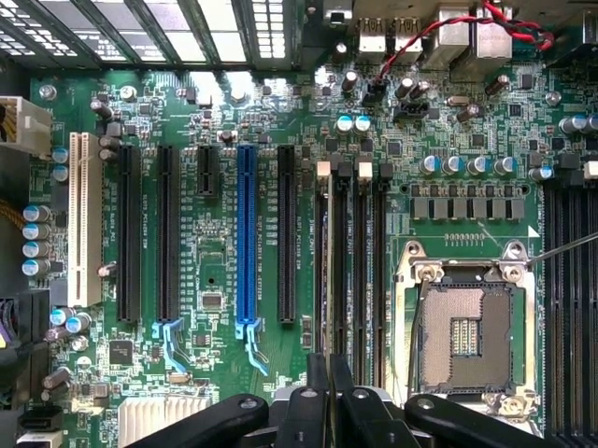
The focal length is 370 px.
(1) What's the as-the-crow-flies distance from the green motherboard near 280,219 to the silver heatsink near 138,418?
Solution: 12.6 centimetres
